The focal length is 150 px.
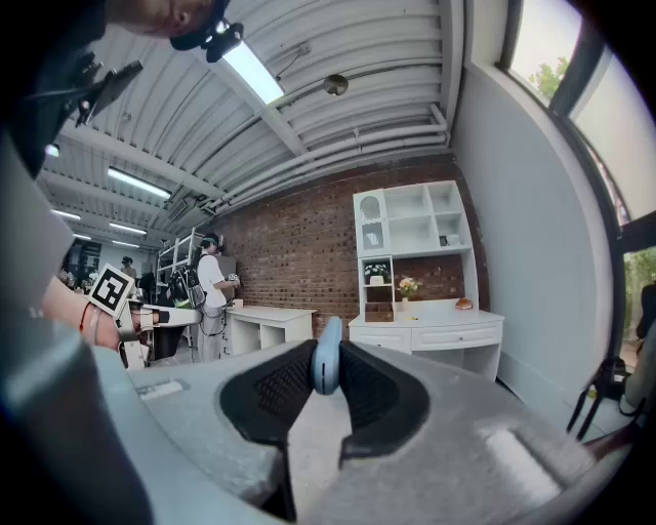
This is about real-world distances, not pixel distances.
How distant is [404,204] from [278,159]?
193.7 centimetres

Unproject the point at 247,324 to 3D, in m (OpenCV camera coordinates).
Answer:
(-1.035, 0.781, 1.749)

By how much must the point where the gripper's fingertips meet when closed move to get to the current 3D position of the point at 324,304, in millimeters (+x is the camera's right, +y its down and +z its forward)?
(-50, 432, 1677)

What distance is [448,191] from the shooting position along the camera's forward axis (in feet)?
4.02

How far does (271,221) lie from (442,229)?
2269mm

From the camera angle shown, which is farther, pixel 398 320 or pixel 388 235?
pixel 388 235

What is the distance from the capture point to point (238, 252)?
2507 mm

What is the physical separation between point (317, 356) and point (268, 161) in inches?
108.14

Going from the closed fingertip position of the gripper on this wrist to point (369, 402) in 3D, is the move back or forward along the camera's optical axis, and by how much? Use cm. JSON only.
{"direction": "back", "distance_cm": 4.2}

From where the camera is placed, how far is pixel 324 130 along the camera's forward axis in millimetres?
1663

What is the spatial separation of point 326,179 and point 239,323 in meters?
2.20

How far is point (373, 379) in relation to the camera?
0.217ft

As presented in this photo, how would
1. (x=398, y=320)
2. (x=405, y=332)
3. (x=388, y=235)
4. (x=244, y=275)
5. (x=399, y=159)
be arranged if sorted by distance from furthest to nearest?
(x=244, y=275)
(x=399, y=159)
(x=388, y=235)
(x=398, y=320)
(x=405, y=332)

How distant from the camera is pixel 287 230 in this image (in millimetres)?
2134

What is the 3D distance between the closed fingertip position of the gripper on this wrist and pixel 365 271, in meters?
1.37

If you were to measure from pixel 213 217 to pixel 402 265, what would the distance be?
3.89 metres

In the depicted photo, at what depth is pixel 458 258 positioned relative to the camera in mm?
1293

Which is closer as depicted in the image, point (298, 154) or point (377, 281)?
point (377, 281)

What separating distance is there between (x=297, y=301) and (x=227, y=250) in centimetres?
188.5

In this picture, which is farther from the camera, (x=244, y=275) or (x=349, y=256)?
(x=244, y=275)

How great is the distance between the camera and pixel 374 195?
138.8cm

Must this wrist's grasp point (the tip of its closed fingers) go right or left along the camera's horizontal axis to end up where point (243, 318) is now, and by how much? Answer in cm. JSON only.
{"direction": "left", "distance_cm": 89.8}

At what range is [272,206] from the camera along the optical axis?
7.654ft

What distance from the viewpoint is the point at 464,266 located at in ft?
3.78

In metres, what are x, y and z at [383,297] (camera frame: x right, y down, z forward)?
(0.569, 0.365, 1.538)

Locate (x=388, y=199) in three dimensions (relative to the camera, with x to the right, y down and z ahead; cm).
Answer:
(61.8, -65.8, 147.6)

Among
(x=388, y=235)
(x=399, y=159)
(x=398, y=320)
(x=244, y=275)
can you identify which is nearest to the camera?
(x=398, y=320)
